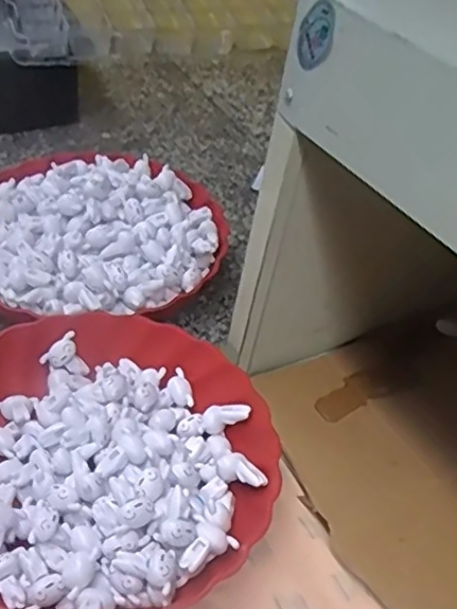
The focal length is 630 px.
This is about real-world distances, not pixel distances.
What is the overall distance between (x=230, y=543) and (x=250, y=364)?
154 mm

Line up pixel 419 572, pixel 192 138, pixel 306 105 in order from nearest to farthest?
pixel 306 105, pixel 419 572, pixel 192 138

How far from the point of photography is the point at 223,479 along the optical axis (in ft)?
1.350

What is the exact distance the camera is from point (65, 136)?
2.554ft

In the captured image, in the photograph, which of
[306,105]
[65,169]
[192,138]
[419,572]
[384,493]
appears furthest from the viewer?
[192,138]

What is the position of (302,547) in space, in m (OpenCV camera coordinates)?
(0.050, 0.164, 0.413)

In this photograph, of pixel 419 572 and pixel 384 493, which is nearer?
pixel 419 572

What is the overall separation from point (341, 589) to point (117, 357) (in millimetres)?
234

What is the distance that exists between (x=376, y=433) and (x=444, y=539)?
90 millimetres

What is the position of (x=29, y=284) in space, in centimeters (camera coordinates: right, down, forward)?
(-16.1, -1.5, 50.2)

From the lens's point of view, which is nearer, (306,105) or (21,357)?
(306,105)

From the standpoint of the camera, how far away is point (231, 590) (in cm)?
38.1

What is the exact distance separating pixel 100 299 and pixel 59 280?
0.038 meters

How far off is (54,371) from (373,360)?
0.254m

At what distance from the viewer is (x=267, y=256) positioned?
0.424m

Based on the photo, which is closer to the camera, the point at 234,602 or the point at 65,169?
the point at 234,602

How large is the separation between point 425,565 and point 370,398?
13.7cm

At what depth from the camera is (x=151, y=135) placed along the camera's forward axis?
799mm

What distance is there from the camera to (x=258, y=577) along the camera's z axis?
391 mm

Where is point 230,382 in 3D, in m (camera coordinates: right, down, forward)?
(0.000, 0.059, 0.461)

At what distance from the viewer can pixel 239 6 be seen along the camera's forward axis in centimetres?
77.8

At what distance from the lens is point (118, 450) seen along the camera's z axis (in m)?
0.388

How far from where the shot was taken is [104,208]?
572 mm
